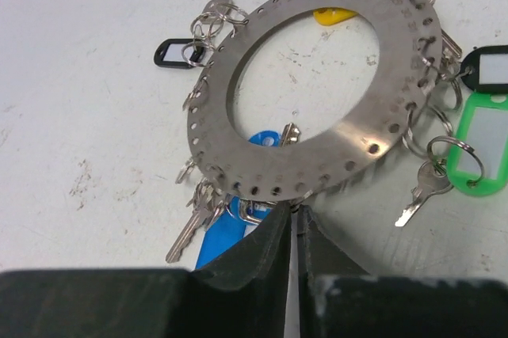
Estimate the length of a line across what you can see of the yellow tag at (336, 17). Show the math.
Physical size ≈ 2.2 cm
Edges: (314, 17), (353, 17)
Size in the image = 353 - 314 = 39 px
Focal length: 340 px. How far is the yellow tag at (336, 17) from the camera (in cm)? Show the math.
Depth = focal length × physical size / size in the image = 340 × 2.2 / 39 = 19.2 cm
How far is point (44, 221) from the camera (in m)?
0.235
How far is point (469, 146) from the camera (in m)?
0.131
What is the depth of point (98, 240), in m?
0.206
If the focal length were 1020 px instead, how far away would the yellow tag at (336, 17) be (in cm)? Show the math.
Depth = focal length × physical size / size in the image = 1020 × 2.2 / 39 = 57.5 cm
